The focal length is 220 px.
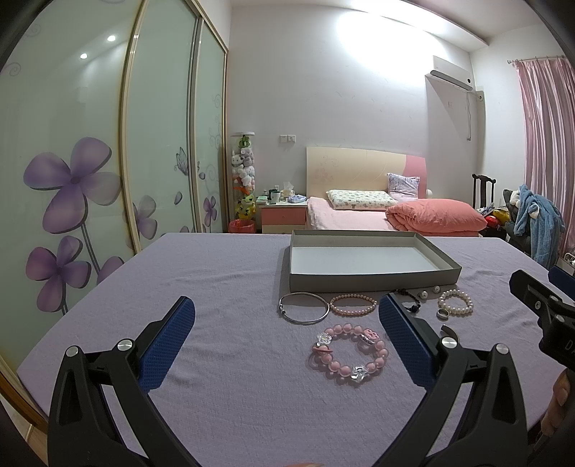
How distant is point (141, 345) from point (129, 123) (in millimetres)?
1092

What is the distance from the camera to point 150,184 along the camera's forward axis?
1.004m

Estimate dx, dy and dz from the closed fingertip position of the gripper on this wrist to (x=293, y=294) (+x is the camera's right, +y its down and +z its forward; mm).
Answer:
(10, 60, 207)

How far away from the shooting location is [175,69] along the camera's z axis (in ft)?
3.309

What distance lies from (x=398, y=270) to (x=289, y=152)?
84.18 inches

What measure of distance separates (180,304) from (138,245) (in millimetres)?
984

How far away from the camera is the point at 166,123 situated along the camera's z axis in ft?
3.545

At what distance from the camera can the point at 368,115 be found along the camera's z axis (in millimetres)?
2145

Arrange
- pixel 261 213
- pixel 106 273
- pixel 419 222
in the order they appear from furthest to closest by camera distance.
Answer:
pixel 261 213, pixel 419 222, pixel 106 273

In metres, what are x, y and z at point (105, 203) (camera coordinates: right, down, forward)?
(-0.693, -0.114, 0.634)

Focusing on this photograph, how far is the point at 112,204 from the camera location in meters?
0.676

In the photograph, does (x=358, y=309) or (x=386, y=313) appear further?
(x=358, y=309)

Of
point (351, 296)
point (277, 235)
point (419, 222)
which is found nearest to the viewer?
point (351, 296)

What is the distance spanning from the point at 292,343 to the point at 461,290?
33.0cm

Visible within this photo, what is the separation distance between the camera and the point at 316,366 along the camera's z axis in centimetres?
20.6

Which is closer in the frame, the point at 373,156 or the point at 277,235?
the point at 277,235

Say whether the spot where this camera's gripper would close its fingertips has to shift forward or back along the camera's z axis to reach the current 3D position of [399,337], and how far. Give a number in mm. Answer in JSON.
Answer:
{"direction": "back", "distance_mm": 49}

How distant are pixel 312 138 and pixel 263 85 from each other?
82.6 cm

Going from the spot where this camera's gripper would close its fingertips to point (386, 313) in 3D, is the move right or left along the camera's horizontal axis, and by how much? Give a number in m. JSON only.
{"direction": "right", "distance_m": 0.050}

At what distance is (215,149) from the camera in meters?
1.985

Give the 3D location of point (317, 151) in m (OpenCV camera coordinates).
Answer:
(0.330, -0.876, 2.244)

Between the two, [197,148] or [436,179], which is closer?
[197,148]

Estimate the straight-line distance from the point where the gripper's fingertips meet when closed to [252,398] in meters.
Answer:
0.132

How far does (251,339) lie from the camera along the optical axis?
0.806ft

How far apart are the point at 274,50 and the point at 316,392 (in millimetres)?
2832

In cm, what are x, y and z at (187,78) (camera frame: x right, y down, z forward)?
(-72.7, -113.4, 120.9)

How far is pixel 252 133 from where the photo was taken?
210.1 centimetres
